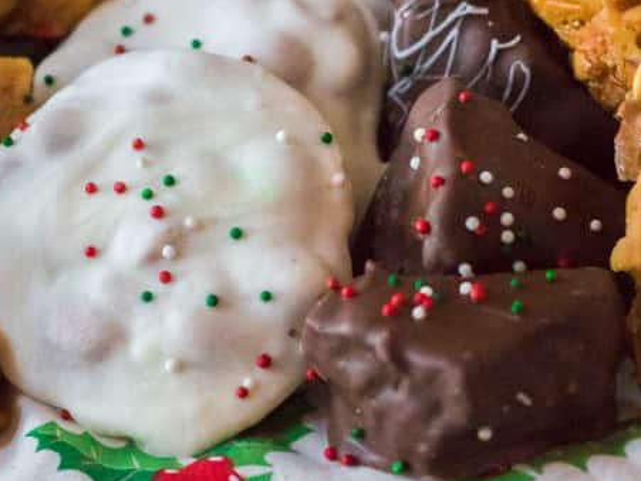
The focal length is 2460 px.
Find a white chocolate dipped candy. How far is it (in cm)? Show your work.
Position in the image: (161, 245)
Endpoints: (78, 420), (249, 64)
Size in the image = sqrt((249 - 78)**2 + (420 - 64)**2) = 395 px
Real size ~ 6.7 cm
Depth = focal length * real size / size in the image = 2460 * 6.7 / 395 = 41.7 cm
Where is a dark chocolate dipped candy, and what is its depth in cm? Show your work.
Position in the image: (466, 369)
Endpoints: (316, 382), (620, 352)
Size in the image = sqrt((620 - 316)**2 + (382 - 352)**2) = 305 px
Real size ~ 4.9 cm
Depth = focal length * real size / size in the image = 2460 * 4.9 / 305 = 39.5 cm
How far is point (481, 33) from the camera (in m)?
0.431
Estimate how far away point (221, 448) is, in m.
0.410
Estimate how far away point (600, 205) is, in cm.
41.6
